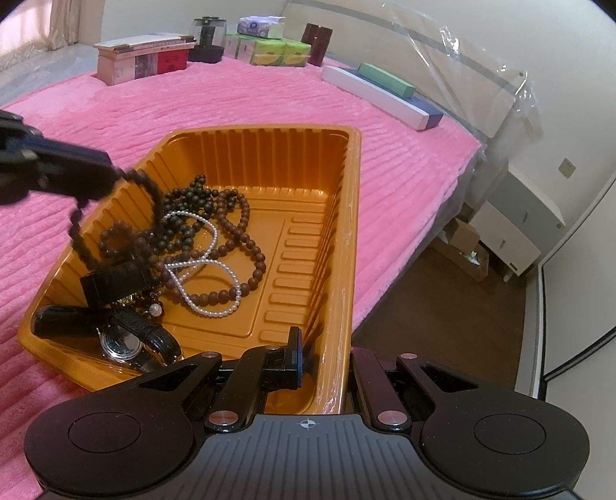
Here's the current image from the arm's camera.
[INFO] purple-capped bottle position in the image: Not in view
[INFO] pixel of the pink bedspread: (116, 115)
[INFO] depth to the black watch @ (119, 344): 14.1 cm
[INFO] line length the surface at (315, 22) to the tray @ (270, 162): 180.6 cm
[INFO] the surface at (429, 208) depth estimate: 40.9 cm
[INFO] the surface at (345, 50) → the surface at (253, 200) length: 165.7 cm
